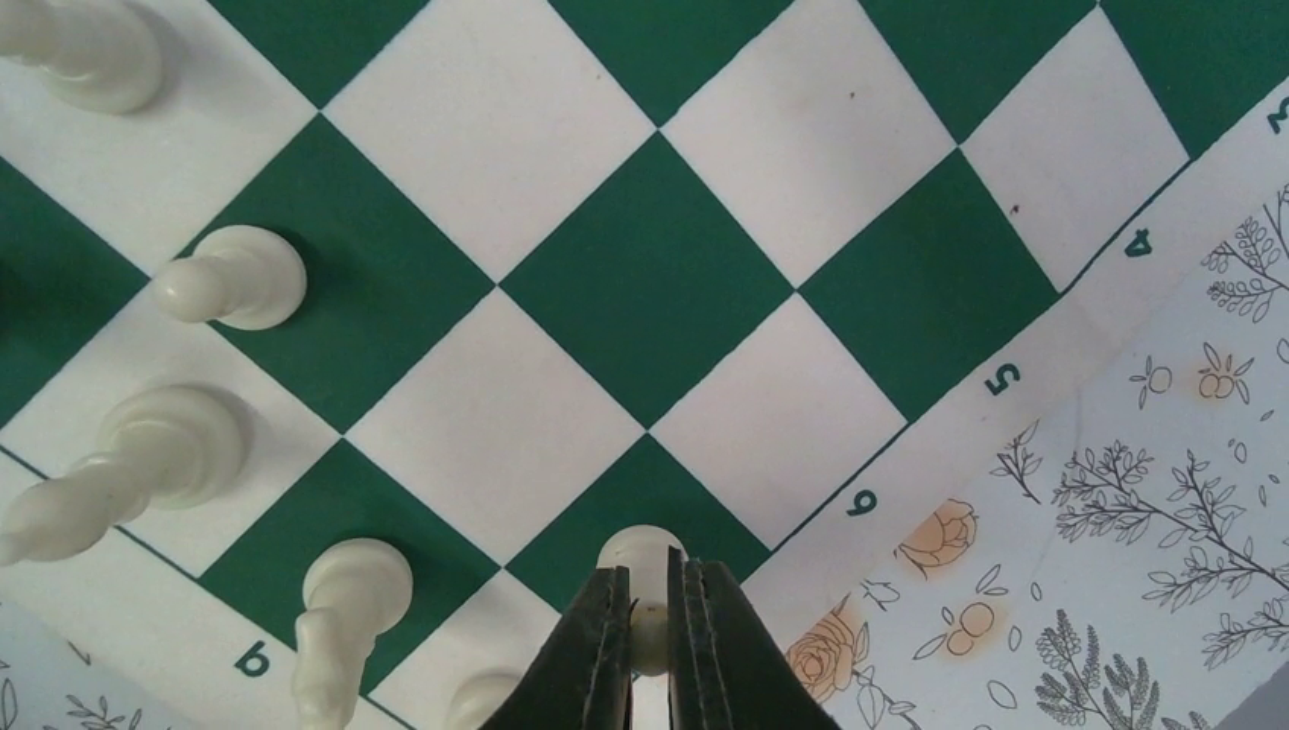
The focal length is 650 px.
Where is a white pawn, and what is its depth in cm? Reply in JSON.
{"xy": [234, 285], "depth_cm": 8.8}
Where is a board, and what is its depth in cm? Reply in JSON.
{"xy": [731, 247], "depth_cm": 11.4}
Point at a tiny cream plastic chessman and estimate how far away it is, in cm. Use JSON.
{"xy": [633, 551], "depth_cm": 11.3}
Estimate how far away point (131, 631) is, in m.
0.11
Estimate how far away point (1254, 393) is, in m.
0.14
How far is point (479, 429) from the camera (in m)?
0.11
